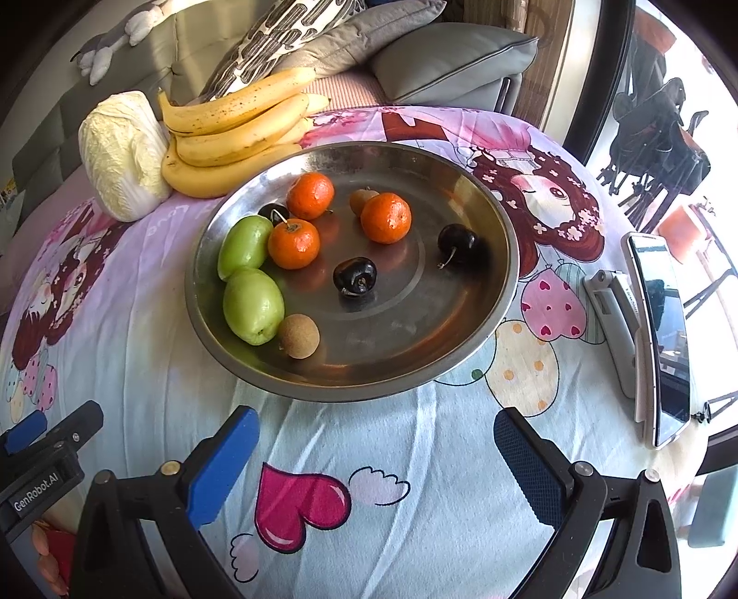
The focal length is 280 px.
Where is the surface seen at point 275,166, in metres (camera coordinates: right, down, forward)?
(-0.089, -0.142, 0.214)

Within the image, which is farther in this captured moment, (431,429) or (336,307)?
(336,307)

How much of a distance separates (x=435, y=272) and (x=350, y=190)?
0.380 feet

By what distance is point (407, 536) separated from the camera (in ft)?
0.369

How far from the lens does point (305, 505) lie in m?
0.121

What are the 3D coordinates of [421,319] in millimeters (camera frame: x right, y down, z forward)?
(30, -3, 175)

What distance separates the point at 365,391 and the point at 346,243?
12.4cm

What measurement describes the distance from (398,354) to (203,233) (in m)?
0.168

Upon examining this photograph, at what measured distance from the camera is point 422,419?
143 millimetres

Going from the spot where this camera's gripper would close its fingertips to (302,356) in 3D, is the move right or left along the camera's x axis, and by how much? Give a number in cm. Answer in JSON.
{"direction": "left", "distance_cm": 4.2}

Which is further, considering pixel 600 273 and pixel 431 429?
pixel 600 273

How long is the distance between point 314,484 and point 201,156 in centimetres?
30.3

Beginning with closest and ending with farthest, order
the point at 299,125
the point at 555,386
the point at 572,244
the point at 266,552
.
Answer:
the point at 266,552
the point at 555,386
the point at 572,244
the point at 299,125

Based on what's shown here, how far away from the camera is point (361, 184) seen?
0.238m

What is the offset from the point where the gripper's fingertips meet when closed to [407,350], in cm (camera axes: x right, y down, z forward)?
(1.9, -2.1, 3.5)

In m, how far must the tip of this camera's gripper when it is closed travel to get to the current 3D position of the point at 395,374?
0.018

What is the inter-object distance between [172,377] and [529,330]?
242mm

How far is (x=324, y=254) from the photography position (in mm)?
202

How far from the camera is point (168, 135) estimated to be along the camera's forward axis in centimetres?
20.8

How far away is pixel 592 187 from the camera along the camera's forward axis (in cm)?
24.7

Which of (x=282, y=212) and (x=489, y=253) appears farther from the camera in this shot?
(x=282, y=212)

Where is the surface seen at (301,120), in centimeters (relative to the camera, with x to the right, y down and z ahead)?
(-8.8, -24.8, 27.0)

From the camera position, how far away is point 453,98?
1.190 ft

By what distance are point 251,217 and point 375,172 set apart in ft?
0.404

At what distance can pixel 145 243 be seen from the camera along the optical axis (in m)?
0.218

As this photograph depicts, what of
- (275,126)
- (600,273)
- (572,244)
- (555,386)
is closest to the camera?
(555,386)

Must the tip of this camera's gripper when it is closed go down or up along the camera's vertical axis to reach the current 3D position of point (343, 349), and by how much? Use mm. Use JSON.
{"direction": "up", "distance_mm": 22}
